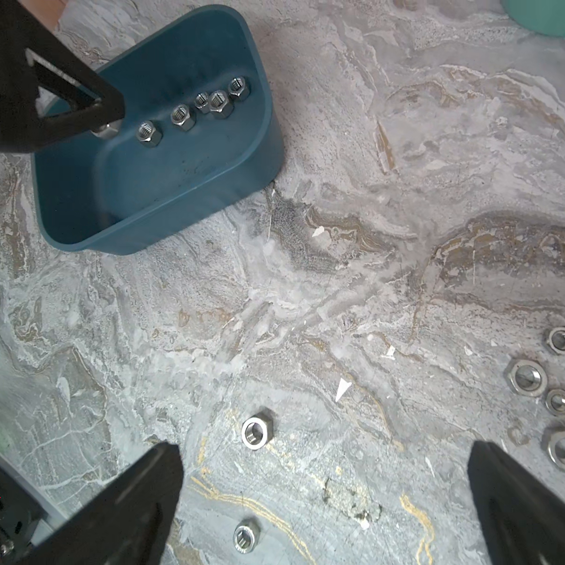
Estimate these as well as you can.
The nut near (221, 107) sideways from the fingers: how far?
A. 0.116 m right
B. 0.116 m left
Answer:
B. 0.116 m left
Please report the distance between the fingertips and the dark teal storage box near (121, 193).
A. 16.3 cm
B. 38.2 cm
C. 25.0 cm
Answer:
B. 38.2 cm
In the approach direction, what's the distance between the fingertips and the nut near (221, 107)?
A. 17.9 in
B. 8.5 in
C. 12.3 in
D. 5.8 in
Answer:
C. 12.3 in
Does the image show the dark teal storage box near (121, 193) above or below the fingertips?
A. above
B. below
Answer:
A. above
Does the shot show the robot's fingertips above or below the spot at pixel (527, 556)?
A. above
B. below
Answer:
A. above
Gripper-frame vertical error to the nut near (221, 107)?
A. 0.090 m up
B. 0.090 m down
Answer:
A. 0.090 m up
